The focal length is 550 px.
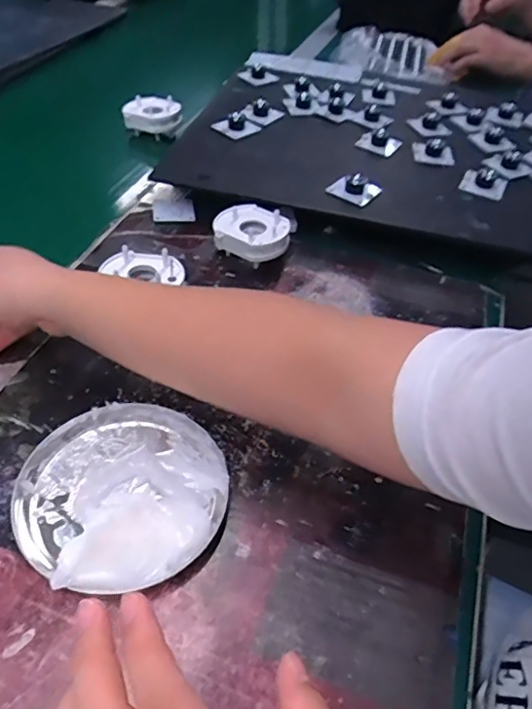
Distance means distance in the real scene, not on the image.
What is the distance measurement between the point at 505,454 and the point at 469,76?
39.34 inches

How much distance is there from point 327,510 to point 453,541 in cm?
8.0

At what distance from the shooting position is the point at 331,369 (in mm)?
310

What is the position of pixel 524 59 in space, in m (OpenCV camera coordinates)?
(0.439, -0.500, 0.934)

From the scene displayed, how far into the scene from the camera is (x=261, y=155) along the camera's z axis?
0.619m

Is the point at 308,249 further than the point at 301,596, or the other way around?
the point at 308,249

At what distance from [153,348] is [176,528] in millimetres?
110

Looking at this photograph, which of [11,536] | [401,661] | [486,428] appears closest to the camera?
[486,428]

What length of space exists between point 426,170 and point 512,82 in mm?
542

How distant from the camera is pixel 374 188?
1.856ft

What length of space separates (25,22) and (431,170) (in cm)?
82.1

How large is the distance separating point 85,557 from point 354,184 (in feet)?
1.414

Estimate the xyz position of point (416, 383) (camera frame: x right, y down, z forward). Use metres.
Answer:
(0.074, 0.014, 0.269)

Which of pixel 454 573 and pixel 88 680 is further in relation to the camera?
pixel 454 573

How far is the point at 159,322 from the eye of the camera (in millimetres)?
343

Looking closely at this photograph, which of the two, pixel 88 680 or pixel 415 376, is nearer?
pixel 88 680

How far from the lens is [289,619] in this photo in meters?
0.311

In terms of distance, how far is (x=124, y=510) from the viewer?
318 mm

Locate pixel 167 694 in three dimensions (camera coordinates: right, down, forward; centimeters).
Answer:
(-3.3, 11.5, 18.5)

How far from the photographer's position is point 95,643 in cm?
19.5

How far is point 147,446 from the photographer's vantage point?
0.380 meters

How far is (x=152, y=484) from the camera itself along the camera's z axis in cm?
35.7

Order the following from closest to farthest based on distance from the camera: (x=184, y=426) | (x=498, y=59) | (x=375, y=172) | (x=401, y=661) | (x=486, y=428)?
(x=486, y=428) → (x=401, y=661) → (x=184, y=426) → (x=375, y=172) → (x=498, y=59)
